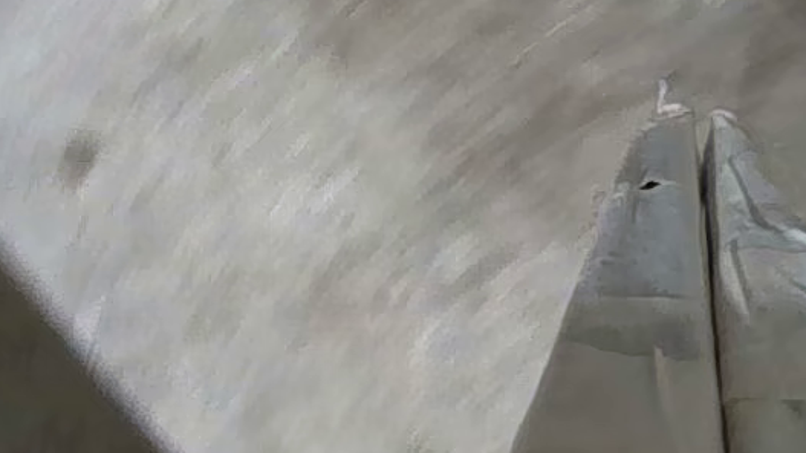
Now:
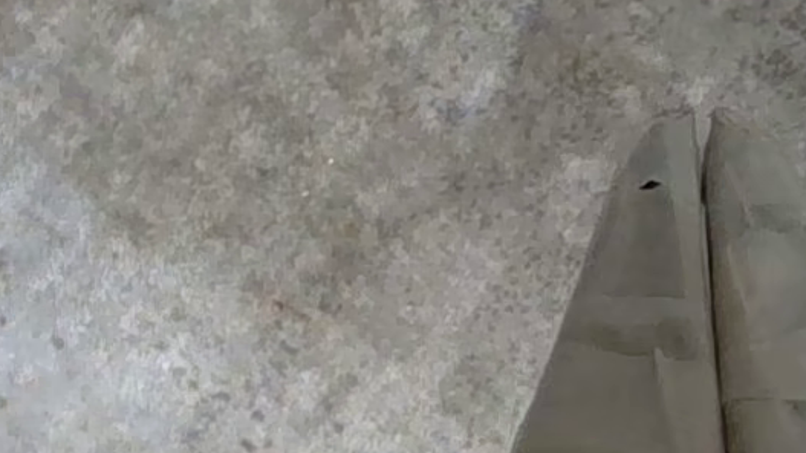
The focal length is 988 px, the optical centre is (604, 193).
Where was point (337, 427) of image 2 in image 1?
[479, 299]
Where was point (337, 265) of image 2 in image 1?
[534, 130]
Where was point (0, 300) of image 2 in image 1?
[176, 94]
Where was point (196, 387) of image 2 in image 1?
[348, 227]
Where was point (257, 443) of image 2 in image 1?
[391, 299]
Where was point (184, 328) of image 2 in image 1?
[356, 162]
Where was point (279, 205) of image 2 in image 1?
[495, 57]
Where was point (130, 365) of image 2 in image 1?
[287, 190]
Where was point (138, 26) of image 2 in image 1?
out of view
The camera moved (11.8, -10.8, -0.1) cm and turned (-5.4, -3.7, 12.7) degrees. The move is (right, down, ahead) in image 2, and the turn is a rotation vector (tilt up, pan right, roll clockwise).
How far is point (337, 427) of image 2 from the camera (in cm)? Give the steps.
In image 1: (479, 299)
Lens distortion: small
With the camera's turn undone = (479, 299) rotated by (5.4, 3.7, -12.7) degrees = (559, 223)
Disparity in x = 559 - 337 = 222 px
Pixels from centre = 559 - 604 = -45 px
Depth = (focal length * move right - pixels from centre * move ahead) / disparity = (988 * 11.8 - (-45) * (-0.1)) / 222 = (11658.4 - 4.5) / 222 = 11653.9 / 222 = 52.5 cm
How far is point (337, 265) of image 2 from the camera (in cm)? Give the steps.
In image 1: (534, 130)
Lens distortion: small
With the camera's turn undone = (534, 130) rotated by (5.4, 3.7, -12.7) degrees = (575, 47)
Disparity in x = 575 - 337 = 238 px
Pixels from centre = 575 - 604 = -29 px
Depth = (focal length * move right - pixels from centre * move ahead) / disparity = (988 * 11.8 - (-29) * (-0.1)) / 238 = (11658.4 - 2.9) / 238 = 11655.5 / 238 = 49.0 cm
